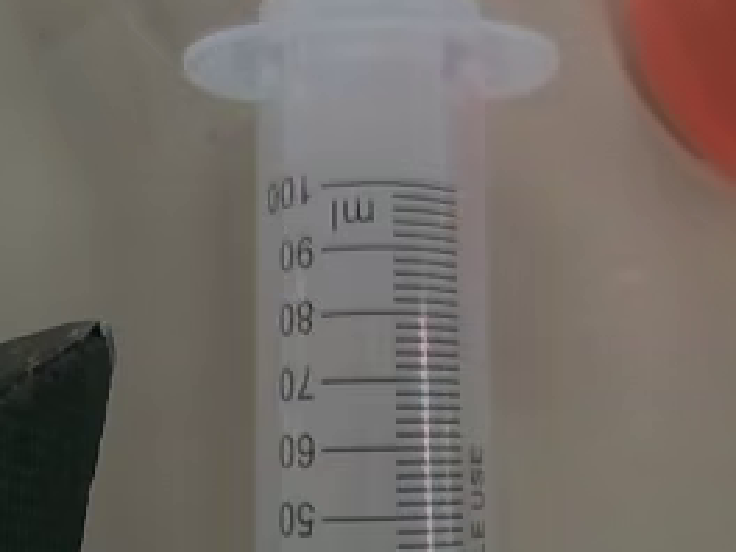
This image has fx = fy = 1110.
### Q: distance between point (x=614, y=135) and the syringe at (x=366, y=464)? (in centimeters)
8.2 cm.

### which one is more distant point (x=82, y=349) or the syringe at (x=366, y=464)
The syringe at (x=366, y=464).

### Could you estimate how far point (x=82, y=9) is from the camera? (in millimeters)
190 mm.

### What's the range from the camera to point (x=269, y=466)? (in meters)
0.150 m.

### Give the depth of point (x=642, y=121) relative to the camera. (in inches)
7.7 in.

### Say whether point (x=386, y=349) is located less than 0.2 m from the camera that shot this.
Yes.

